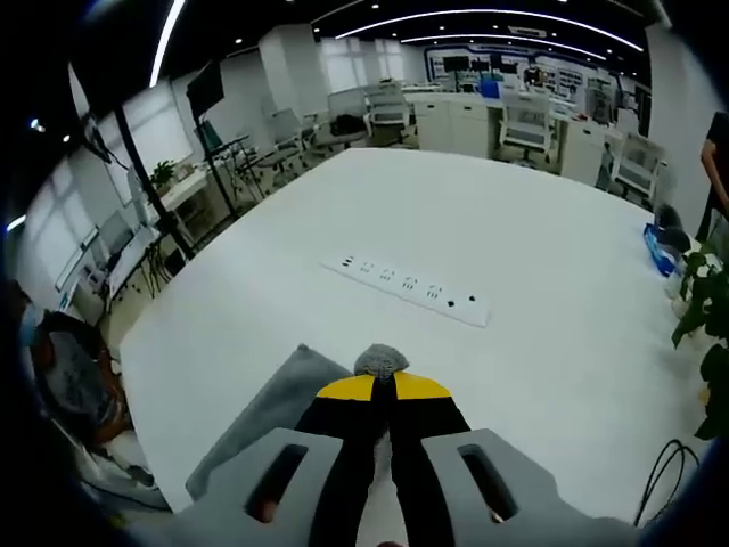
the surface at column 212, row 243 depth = 629 millimeters
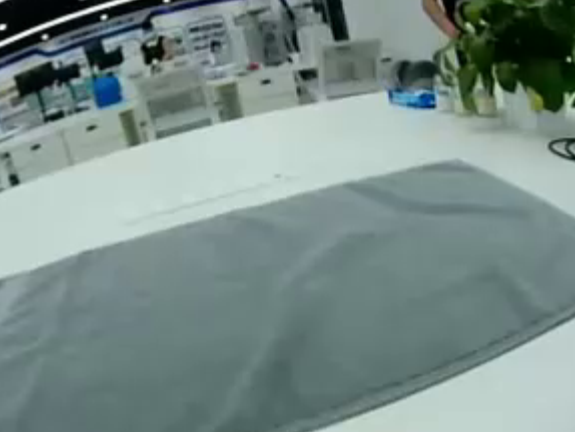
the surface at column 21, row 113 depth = 5501 millimeters
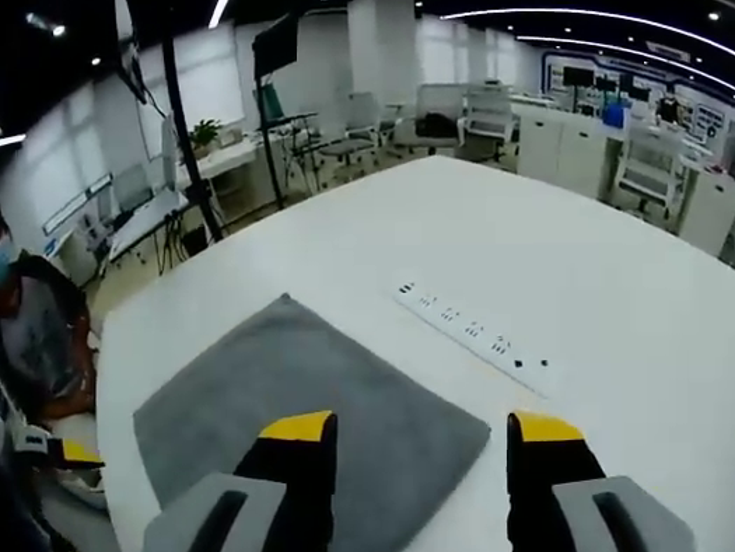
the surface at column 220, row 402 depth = 336 millimeters
